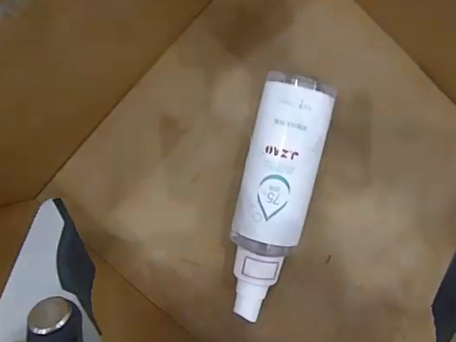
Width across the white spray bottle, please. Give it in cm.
3.8

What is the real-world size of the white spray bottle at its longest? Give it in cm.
13.7

